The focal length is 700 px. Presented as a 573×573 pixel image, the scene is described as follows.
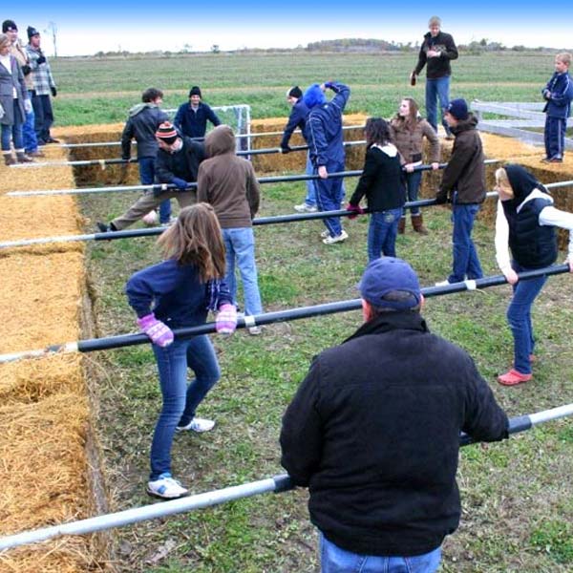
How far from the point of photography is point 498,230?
5.24 metres

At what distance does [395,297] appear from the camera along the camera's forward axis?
2.33 metres

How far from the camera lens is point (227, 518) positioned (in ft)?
13.5

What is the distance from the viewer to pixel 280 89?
112 ft

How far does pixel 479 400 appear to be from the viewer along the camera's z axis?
237cm

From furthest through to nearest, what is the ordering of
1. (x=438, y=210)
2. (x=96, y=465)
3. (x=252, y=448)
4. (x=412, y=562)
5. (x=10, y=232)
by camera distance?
(x=438, y=210) → (x=10, y=232) → (x=252, y=448) → (x=96, y=465) → (x=412, y=562)

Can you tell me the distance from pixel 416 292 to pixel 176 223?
186 centimetres

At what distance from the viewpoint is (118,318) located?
7082 mm

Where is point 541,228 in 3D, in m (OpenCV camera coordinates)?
(1.86, -0.42, 5.10)

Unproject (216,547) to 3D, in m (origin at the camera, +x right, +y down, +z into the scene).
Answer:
(-0.39, 1.45, 3.88)

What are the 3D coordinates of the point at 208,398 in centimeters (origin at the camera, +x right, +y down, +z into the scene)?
(-61, 88, 546)

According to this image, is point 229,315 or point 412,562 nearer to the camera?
point 412,562

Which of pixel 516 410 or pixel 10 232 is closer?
pixel 516 410

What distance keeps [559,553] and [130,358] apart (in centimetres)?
376

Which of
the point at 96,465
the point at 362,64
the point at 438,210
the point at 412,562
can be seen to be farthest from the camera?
the point at 362,64

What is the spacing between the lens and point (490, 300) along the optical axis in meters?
7.44

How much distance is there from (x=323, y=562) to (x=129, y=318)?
4.95 meters

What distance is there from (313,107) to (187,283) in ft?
20.3

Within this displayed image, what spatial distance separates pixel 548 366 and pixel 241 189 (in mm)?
3077

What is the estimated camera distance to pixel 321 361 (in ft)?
7.34

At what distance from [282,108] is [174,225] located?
20.9 m

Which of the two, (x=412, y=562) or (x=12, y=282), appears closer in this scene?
(x=412, y=562)

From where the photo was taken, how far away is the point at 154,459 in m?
4.25
